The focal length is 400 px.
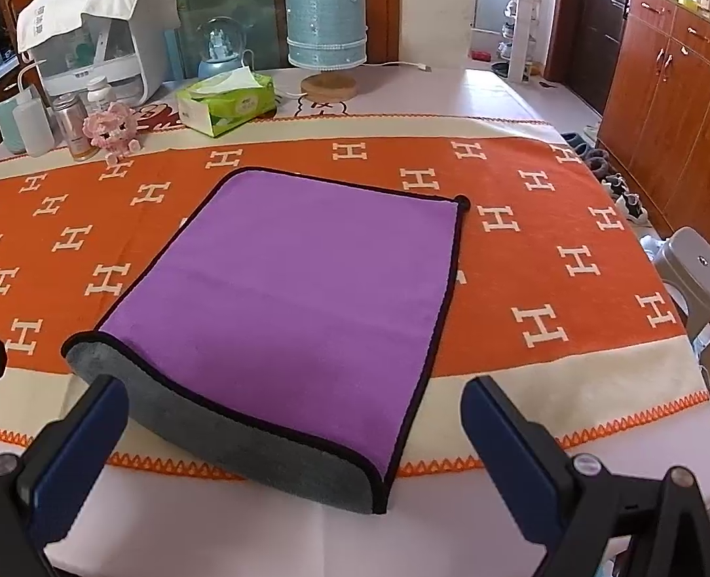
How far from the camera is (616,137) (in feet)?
5.764

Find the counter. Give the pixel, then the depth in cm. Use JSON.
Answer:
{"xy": [358, 551], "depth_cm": 23.3}

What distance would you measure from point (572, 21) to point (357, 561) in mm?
3560

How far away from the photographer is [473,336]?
34.8 cm

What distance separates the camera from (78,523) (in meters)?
0.215

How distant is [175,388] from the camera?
0.293 m

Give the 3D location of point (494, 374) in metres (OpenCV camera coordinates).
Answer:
(0.120, 0.073, 0.324)

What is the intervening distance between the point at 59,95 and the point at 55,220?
378 millimetres

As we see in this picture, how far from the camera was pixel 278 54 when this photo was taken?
78.8 centimetres

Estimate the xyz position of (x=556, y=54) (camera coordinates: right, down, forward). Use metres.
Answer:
(1.722, -1.824, 2.554)

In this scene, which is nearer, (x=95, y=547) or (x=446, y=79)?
(x=95, y=547)

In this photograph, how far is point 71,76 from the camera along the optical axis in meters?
0.546

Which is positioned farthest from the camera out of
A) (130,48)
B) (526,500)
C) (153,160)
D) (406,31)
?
(406,31)

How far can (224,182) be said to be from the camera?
1.535 feet

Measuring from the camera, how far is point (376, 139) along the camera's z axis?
554mm

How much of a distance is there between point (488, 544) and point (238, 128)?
24.41 inches

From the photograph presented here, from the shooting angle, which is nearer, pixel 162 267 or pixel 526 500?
pixel 526 500

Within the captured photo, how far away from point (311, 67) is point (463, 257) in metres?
0.403
